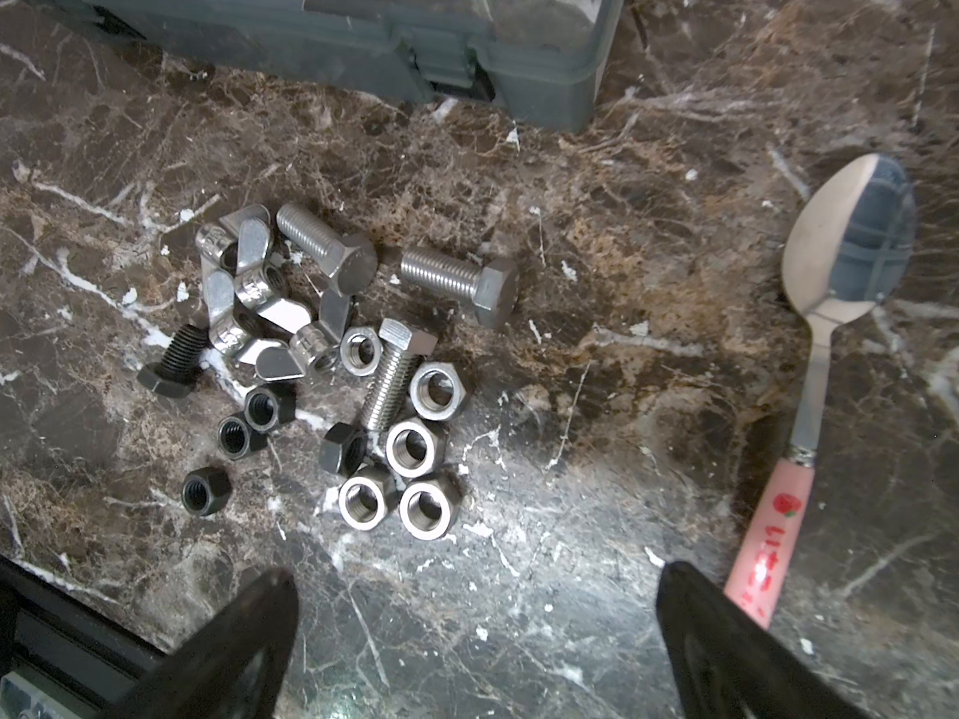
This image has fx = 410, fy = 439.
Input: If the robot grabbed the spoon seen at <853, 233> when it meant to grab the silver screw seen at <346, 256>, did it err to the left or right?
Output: Right.
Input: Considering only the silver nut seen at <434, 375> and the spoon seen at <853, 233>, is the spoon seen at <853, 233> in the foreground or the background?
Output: The foreground.
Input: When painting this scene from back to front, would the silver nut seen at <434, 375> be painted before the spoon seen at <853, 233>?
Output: Yes.
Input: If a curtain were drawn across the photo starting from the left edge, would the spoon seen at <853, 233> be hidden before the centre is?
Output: No.
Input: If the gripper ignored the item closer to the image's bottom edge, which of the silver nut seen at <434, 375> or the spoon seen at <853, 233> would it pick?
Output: The spoon.
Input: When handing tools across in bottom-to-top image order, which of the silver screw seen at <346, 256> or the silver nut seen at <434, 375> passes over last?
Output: The silver screw.
